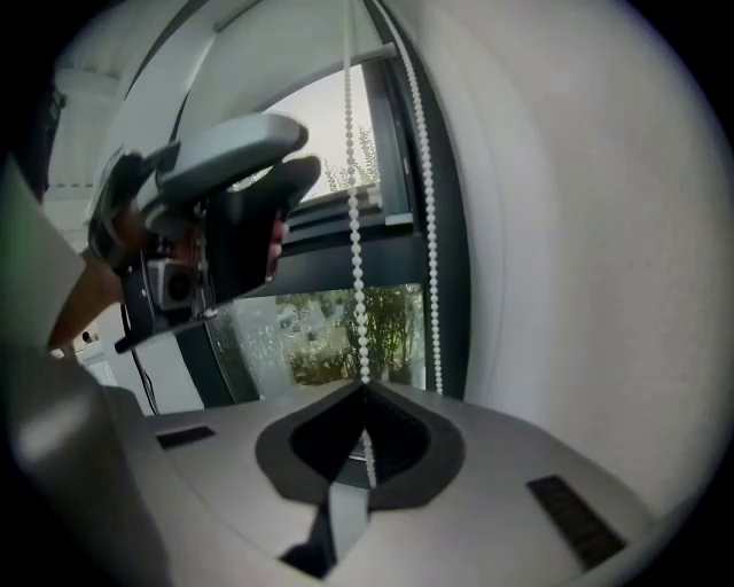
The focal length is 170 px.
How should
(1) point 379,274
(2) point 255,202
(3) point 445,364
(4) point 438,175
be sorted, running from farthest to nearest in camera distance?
1. (1) point 379,274
2. (3) point 445,364
3. (4) point 438,175
4. (2) point 255,202

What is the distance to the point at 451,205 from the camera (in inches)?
5.57

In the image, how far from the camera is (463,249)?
14.6 centimetres

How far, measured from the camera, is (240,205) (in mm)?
85

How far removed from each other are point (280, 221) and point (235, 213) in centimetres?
3.0

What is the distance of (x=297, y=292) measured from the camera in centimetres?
26.1

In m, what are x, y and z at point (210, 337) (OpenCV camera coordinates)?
(-0.567, 0.153, 0.484)

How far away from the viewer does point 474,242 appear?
133 millimetres

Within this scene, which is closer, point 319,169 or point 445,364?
point 319,169

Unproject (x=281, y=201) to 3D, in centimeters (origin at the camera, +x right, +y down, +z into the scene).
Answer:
(-5.5, -5.9, 9.4)

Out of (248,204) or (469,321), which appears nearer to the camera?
(248,204)

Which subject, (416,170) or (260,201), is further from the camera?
(416,170)

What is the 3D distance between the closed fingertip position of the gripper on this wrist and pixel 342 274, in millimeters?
157

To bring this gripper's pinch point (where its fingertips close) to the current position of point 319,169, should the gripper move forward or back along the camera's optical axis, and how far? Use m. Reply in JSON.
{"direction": "back", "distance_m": 0.020}

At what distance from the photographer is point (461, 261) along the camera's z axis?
149 mm

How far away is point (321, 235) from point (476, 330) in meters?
0.21

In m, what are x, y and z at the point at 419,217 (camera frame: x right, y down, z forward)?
(0.062, -0.095, 0.197)

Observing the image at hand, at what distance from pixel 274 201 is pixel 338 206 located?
13.5cm

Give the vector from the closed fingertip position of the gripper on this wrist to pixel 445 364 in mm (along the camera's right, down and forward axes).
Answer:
(90, 21, 63)

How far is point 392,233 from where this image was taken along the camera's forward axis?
21.4cm

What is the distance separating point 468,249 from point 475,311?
0.06 metres

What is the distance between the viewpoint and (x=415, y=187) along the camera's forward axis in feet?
0.61

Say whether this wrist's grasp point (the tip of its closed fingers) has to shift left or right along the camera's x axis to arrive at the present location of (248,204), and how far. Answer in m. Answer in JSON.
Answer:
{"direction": "left", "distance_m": 0.067}

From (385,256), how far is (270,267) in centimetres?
14.4

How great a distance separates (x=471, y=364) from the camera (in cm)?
15.5

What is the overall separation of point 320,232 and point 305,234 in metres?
0.02

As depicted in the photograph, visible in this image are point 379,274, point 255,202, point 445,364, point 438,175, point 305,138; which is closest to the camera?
point 305,138
